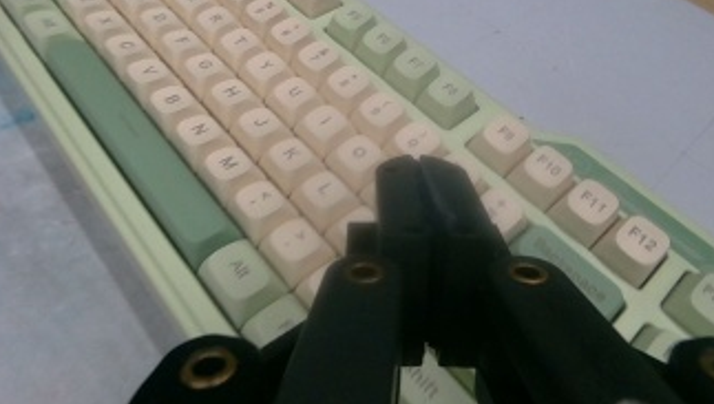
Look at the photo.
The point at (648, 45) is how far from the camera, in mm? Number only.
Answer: 284
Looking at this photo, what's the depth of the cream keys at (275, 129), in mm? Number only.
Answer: 173
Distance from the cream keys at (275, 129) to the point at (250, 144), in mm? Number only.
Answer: 10
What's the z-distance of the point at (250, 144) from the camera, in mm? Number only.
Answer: 171
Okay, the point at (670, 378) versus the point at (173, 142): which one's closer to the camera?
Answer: point at (670, 378)
